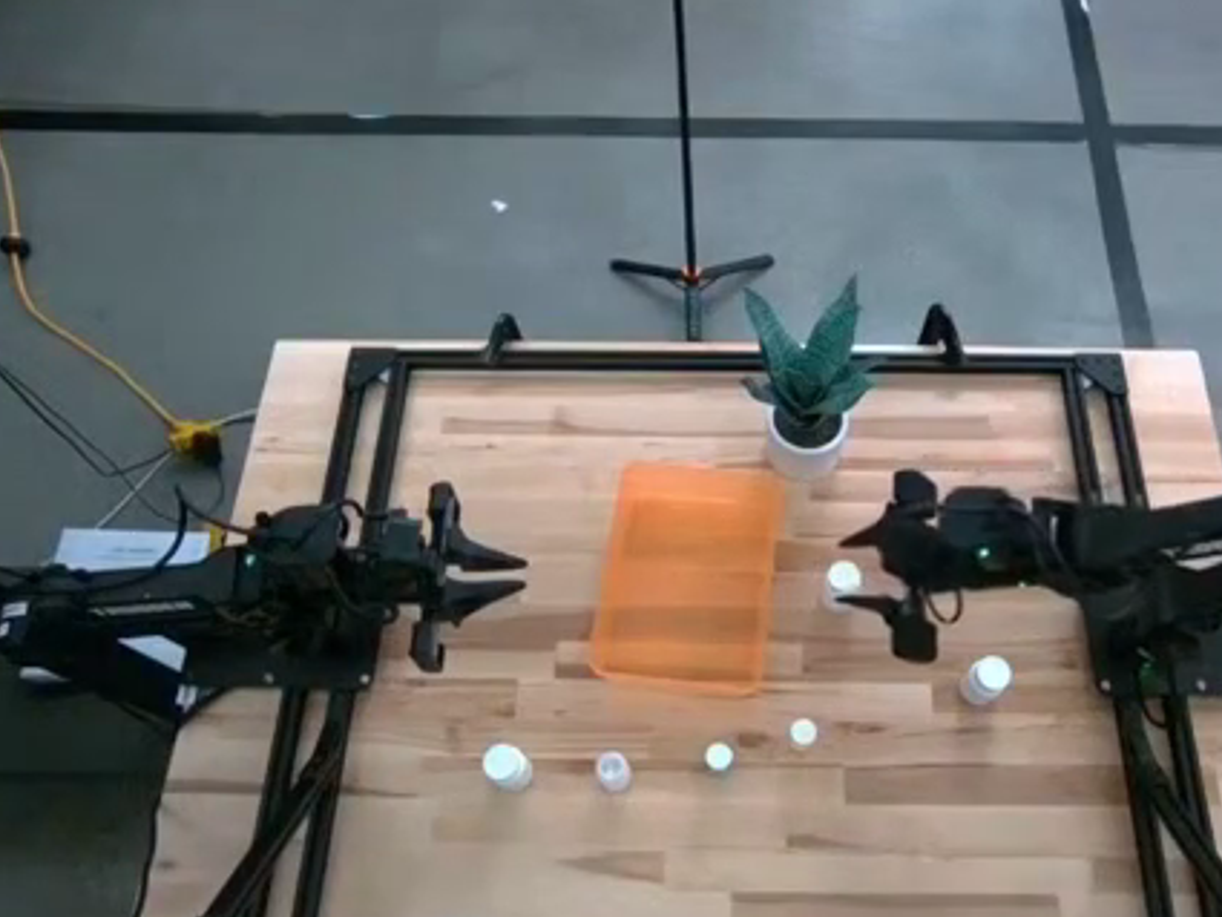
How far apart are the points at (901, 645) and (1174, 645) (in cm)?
28.4
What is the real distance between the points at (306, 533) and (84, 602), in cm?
24.5
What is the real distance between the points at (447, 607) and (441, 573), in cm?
5.2
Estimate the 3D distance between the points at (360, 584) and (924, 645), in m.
0.537
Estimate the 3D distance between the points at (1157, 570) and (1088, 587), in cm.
16.4
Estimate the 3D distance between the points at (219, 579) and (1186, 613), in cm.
92.0
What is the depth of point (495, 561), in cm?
89.9
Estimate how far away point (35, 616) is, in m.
0.843
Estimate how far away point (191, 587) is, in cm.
85.5
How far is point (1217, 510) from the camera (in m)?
0.747
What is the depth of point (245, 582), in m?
0.849
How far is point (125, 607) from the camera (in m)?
0.855
